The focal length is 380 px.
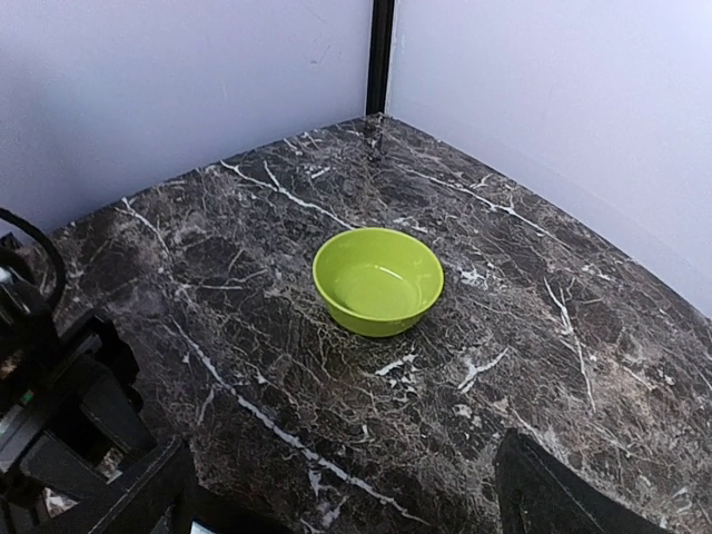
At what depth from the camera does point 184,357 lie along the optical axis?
311 millimetres

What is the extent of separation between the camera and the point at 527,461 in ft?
0.261

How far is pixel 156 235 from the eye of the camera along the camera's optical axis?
0.426 meters

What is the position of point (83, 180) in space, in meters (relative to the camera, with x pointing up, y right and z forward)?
(0.130, -0.388, 0.464)

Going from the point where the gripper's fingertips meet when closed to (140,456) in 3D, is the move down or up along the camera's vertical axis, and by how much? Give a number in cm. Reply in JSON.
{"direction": "down", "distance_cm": 2.1}

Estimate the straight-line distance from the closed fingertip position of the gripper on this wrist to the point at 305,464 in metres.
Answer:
0.186

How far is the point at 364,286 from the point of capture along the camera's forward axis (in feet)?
1.197

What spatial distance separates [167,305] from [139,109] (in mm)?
320

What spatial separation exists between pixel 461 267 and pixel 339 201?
0.178 m

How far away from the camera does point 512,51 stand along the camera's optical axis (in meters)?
0.488

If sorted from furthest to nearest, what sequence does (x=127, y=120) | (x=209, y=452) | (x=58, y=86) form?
(x=127, y=120)
(x=58, y=86)
(x=209, y=452)

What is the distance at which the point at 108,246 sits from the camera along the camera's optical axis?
40.8cm

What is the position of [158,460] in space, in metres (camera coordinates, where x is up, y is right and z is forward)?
(-0.047, -0.046, 0.078)

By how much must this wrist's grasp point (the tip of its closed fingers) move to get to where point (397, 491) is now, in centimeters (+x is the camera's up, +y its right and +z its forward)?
(-10.7, 3.7, 14.6)

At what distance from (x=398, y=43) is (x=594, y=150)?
1.373 feet

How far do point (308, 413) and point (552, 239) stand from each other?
382 millimetres

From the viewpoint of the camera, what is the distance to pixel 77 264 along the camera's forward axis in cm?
38.2

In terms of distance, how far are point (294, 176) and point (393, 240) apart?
225mm

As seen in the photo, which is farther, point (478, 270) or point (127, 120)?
point (127, 120)

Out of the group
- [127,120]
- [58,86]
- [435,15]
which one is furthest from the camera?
[435,15]

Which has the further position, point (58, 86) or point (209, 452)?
point (58, 86)

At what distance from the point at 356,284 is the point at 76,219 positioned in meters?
0.447

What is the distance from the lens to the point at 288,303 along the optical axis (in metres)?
0.363

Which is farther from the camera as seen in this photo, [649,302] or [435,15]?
[435,15]

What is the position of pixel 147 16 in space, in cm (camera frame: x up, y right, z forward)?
(34.6, -27.2, 39.6)

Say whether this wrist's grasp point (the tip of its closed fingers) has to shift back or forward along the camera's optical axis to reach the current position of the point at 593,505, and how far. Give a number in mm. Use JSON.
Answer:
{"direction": "back", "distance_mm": 39}

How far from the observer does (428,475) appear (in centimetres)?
24.9
